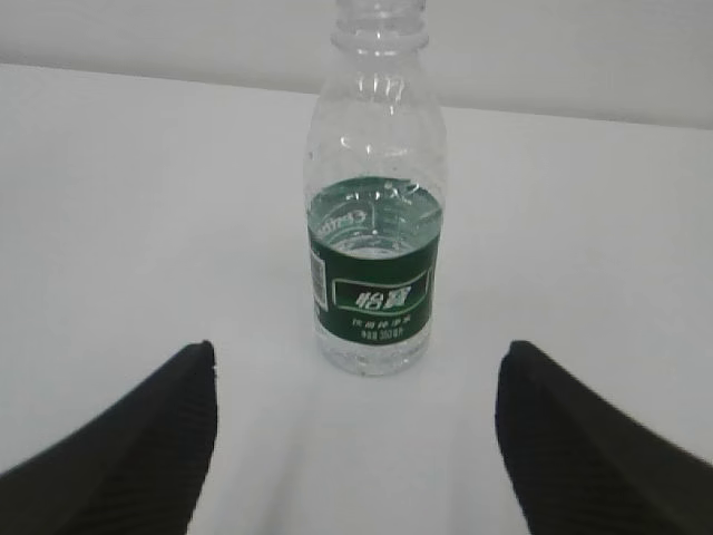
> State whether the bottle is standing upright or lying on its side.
standing upright
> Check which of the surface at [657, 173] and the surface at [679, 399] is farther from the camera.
the surface at [657, 173]
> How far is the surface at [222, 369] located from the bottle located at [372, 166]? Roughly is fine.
5 in
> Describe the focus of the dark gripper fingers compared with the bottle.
The gripper fingers look blurry, while the bottle is in clearer focus.
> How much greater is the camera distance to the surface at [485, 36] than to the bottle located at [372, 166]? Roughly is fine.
11 in
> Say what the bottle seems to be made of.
clear plastic
